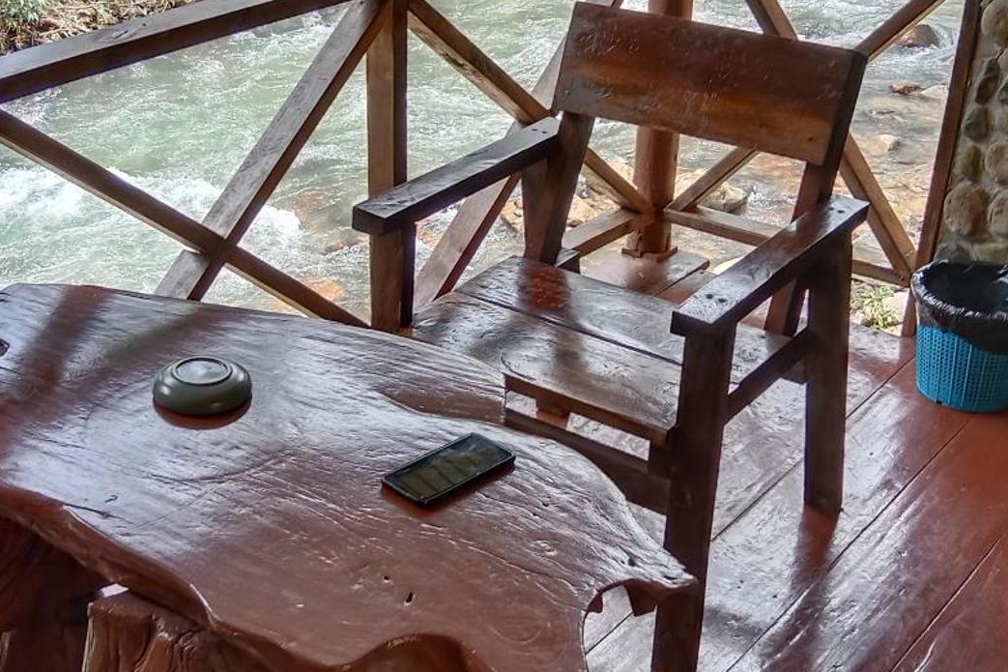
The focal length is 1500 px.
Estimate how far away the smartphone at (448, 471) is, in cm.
164.6
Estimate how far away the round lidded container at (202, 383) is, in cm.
177.4
